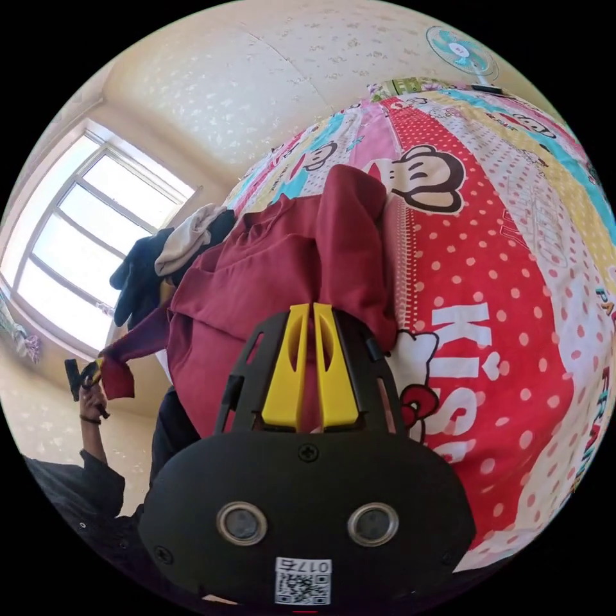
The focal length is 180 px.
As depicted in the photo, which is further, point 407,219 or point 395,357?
point 407,219

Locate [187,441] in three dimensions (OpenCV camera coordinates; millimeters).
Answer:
(-290, 306, 308)

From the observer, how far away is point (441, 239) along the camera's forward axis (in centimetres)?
11.3

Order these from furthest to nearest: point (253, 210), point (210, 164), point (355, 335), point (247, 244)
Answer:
point (210, 164) → point (253, 210) → point (247, 244) → point (355, 335)

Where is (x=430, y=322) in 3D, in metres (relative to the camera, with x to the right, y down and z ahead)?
(0.076, 0.005, 0.095)

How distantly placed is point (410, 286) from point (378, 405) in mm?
88

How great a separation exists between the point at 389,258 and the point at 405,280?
26 millimetres

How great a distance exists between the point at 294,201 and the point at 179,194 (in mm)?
1896

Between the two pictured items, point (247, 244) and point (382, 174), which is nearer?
point (382, 174)

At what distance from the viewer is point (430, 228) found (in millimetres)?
122

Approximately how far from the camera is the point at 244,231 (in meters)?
0.356

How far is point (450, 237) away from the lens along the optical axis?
108 millimetres

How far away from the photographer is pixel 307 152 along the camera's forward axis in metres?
0.455

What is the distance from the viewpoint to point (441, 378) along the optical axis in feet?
0.254

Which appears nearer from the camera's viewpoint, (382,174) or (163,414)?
(382,174)

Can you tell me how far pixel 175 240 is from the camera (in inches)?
18.75

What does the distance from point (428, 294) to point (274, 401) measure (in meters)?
0.112

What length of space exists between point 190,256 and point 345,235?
552 millimetres

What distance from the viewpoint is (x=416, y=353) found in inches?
3.67

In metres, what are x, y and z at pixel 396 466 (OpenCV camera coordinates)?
(0.027, 0.046, 0.038)

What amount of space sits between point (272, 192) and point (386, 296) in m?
0.487

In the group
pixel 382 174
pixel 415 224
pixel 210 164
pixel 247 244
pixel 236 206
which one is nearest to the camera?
pixel 415 224

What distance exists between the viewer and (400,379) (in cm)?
9.3
